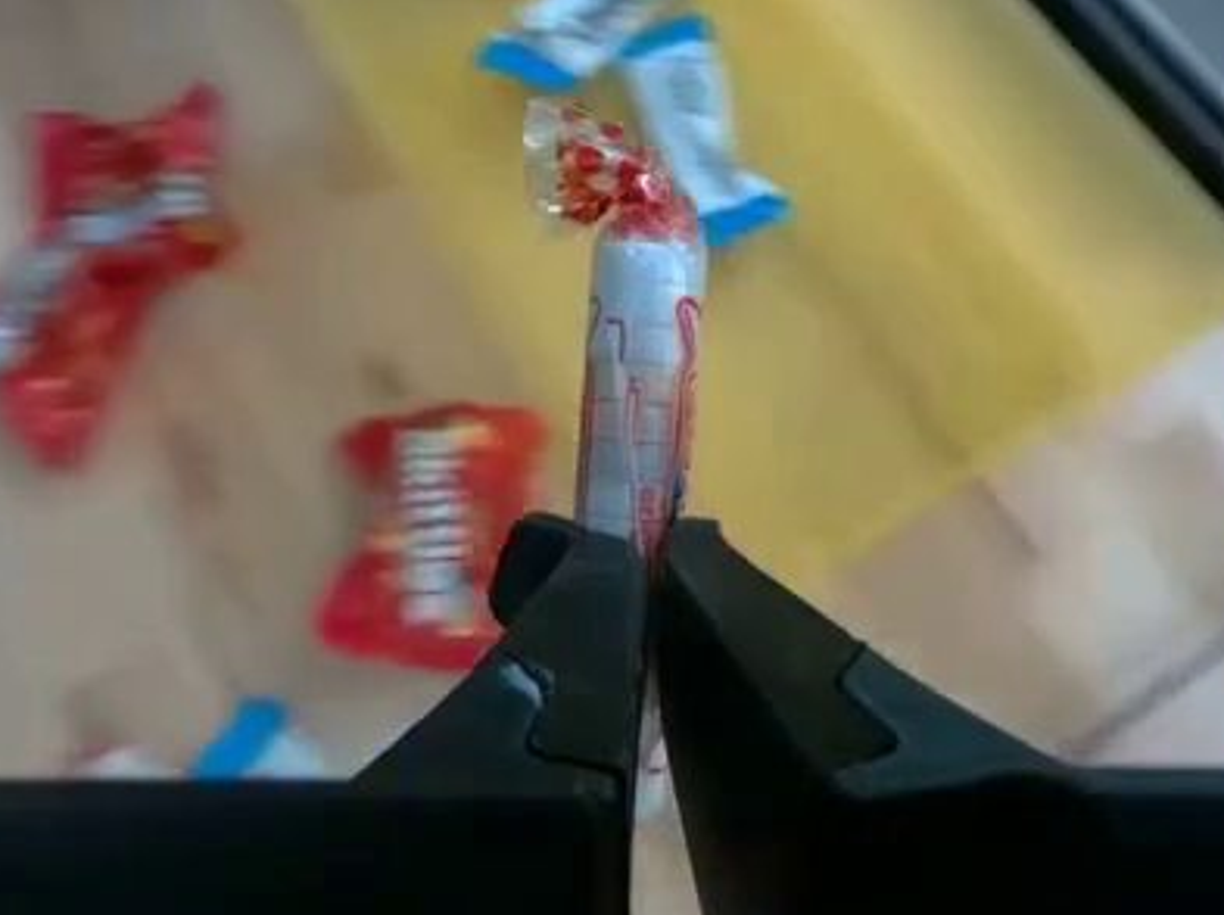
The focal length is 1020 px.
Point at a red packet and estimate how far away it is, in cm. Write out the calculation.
Location: (443, 459)
Edges: (411, 663), (447, 407)
Apparent span = sqrt((447 - 411)^2 + (663 - 407)^2) = 259 px
Physical span ≈ 7.6 cm
Depth = focal length * physical span / apparent span = 1020 * 7.6 / 259 = 29.9 cm
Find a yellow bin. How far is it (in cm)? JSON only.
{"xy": [1004, 256], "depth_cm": 34.3}
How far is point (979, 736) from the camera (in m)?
0.063
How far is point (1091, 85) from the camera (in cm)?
36.5
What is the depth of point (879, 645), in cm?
29.9
